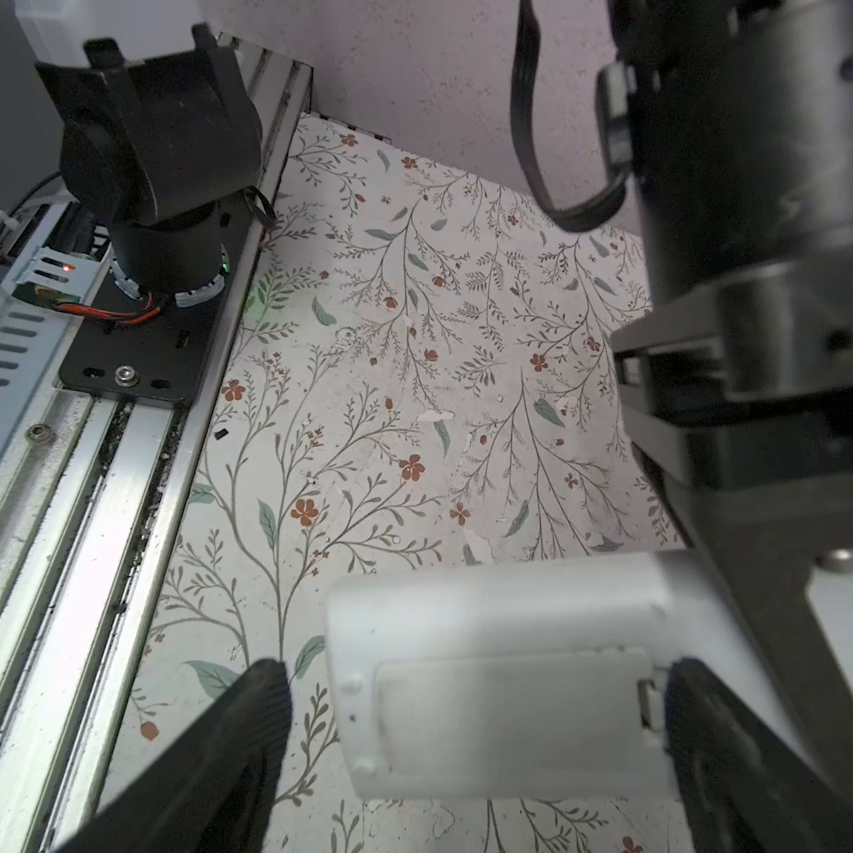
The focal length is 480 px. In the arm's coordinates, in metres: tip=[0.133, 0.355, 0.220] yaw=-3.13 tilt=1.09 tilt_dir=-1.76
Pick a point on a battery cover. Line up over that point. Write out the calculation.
Battery cover: at (503, 709)
Going straight down, the gripper lands at: (463, 689)
Error right in the image ≈ 0.009 m
Error up in the image ≈ -0.003 m
Image right, in the arm's axes = (cos(yaw), sin(yaw)) = (cos(-3.13), sin(-3.13)) = (-1.000, -0.012)
Image up, in the arm's axes = (-sin(yaw), cos(yaw)) = (0.012, -1.000)
Move = error right × image right + error up × image up = 0.009 × (-1.000, -0.012) + (-0.003) × (0.012, -1.000) = (-0.009, 0.003) m
New position = tip + move = (0.133, 0.355) + (-0.009, 0.003) = (0.124, 0.358) m
Length of the move = √((-0.009)² + 0.003²) = 0.009 m
Lined up to begin with (within 0.02 m)? 0.009 < 0.02, so yes
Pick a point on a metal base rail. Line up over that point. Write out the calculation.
Metal base rail: at (45, 517)
Going straight down, the gripper lands at: (463, 689)
Error right in the image ≈ -0.164 m
Error up in the image ≈ 0.088 m
Image right, in the arm's axes = (cos(yaw), sin(yaw)) = (cos(-3.13), sin(-3.13)) = (-1.000, -0.012)
Image up, in the arm's axes = (-sin(yaw), cos(yaw)) = (0.012, -1.000)
Move = error right × image right + error up × image up = -0.164 × (-1.000, -0.012) + 0.088 × (0.012, -1.000) = (0.165, -0.086) m
New position = tip + move = (0.133, 0.355) + (0.165, -0.086) = (0.298, 0.269) m
Length of the move = √(0.165² + (-0.086)²) = 0.186 m
Lined up to begin with (within 0.02 m)? 0.186 ≥ 0.02, so no
